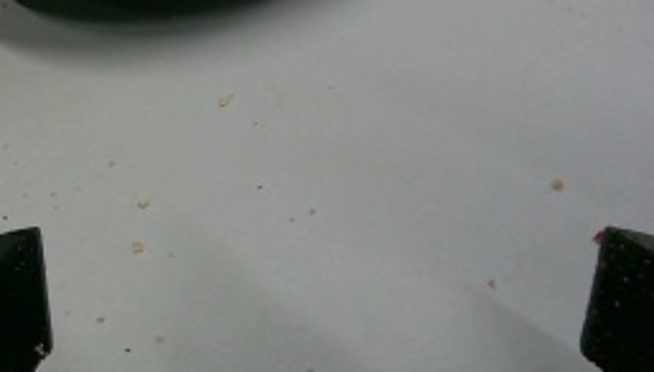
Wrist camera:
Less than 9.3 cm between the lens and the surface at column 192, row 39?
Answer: no
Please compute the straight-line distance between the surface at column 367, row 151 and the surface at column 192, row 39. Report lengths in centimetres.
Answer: 7 cm
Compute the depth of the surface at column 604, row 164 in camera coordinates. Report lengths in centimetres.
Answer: 14 cm
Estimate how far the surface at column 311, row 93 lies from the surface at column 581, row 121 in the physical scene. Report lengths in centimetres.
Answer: 7 cm
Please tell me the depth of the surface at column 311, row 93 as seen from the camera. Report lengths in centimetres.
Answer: 16 cm
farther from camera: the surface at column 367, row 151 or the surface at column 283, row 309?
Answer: the surface at column 367, row 151
